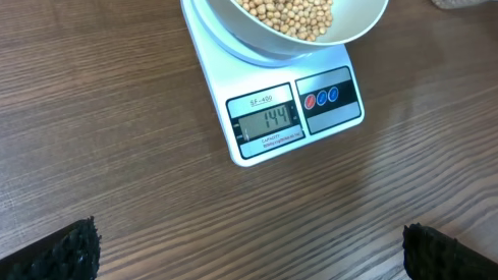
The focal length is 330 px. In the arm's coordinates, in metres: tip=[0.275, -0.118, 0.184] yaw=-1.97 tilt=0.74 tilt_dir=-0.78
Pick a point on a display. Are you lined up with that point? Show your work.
Display: at (271, 120)
Going straight down, the gripper lands at: (181, 209)
Error right in the picture ~ 0.074 m
Error up in the picture ~ 0.080 m
Picture right, in the arm's axes = (cos(yaw), sin(yaw)) = (cos(-1.97), sin(-1.97)) = (-0.389, -0.921)
Picture up, in the arm's axes = (-sin(yaw), cos(yaw)) = (0.921, -0.389)
Move = error right * picture right + error up * picture up = 0.074 * (-0.389, -0.921) + 0.080 * (0.921, -0.389) = (0.045, -0.099) m
Target = tip + move = (0.275, -0.118) + (0.045, -0.099) = (0.320, -0.217) m
Distance to move = sqrt(0.045**2 + (-0.099)**2) = 0.109 m
Lined up (within 0.02 m)? 0.109 >= 0.02, so no
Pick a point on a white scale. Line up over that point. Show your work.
White scale: at (289, 105)
Going straight down, the gripper lands at: (181, 209)
Error right in the picture ~ 0.092 m
Error up in the picture ~ 0.096 m
Picture right, in the arm's axes = (cos(yaw), sin(yaw)) = (cos(-1.97), sin(-1.97)) = (-0.389, -0.921)
Picture up, in the arm's axes = (-sin(yaw), cos(yaw)) = (0.921, -0.389)
Move = error right * picture right + error up * picture up = 0.092 * (-0.389, -0.921) + 0.096 * (0.921, -0.389) = (0.053, -0.122) m
Target = tip + move = (0.275, -0.118) + (0.053, -0.122) = (0.328, -0.240) m
Distance to move = sqrt(0.053**2 + (-0.122)**2) = 0.133 m
Lined up before moving (within 0.02 m)? 0.133 >= 0.02, so no
